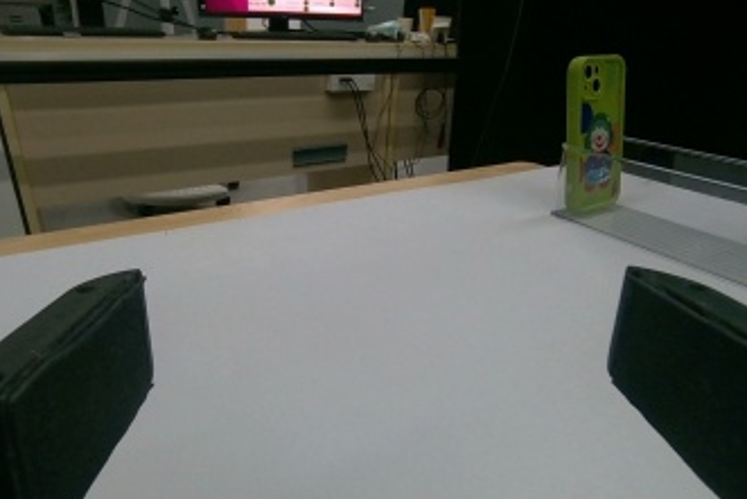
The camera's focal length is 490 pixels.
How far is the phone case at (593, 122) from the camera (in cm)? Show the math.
Real size ≈ 14.8 cm
Edge pixels: (591, 211), (596, 56)
Apparent size = sqrt((596 - 591)^2 + (211 - 56)^2) = 155 px
Depth = focal length * real size / apparent size = 490 * 14.8 / 155 = 46.8 cm
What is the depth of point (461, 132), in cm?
162.2
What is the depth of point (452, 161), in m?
1.682
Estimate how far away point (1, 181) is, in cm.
123.3
